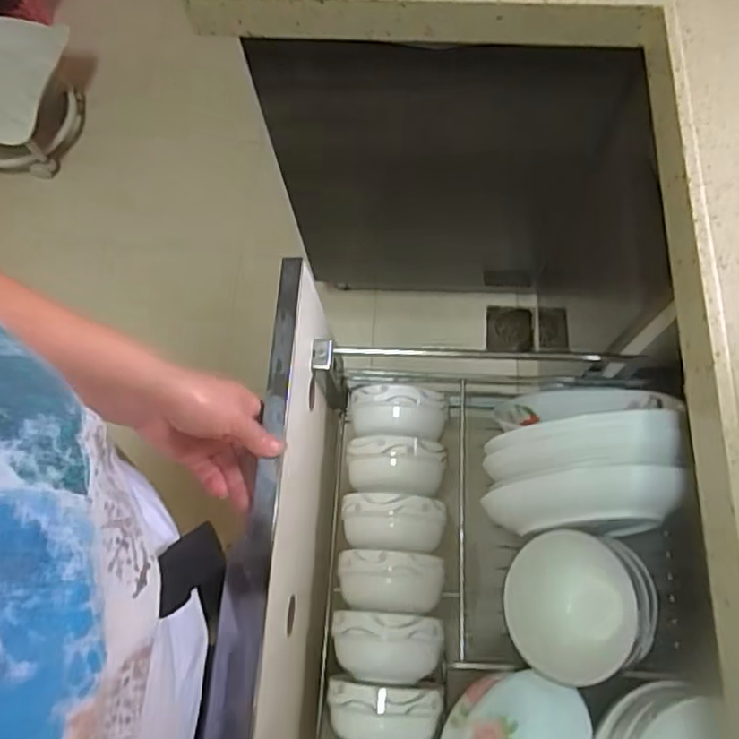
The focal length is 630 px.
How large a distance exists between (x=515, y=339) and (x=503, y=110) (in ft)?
2.15

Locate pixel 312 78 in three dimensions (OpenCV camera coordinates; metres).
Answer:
(-0.064, -0.333, 0.689)

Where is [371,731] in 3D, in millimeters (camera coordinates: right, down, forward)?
(3, 317, 587)

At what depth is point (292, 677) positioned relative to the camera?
2.136ft

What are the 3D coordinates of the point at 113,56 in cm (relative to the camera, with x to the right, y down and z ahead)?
(-64.3, -79.2, 153.8)

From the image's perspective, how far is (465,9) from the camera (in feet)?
1.81

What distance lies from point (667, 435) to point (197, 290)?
3.629 feet

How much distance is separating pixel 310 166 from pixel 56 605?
0.73 m

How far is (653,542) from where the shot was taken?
637mm

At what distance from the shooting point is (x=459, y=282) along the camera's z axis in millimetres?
1295

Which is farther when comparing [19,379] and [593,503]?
[593,503]

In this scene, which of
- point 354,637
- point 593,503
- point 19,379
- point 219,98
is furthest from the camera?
point 219,98

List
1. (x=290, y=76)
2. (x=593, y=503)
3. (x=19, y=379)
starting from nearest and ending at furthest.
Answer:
(x=19, y=379), (x=593, y=503), (x=290, y=76)

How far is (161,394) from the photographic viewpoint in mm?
443

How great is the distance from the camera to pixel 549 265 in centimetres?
121.4

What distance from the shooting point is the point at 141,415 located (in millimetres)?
443

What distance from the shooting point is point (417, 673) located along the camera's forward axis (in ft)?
2.00

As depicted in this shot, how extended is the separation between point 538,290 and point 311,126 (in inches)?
27.21

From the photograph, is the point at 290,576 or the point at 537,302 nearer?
the point at 290,576

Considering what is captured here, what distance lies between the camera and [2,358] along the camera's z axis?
23.9 centimetres

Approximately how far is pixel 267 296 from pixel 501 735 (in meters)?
0.96

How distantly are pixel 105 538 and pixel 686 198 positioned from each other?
47.0 cm

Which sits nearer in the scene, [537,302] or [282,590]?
[282,590]
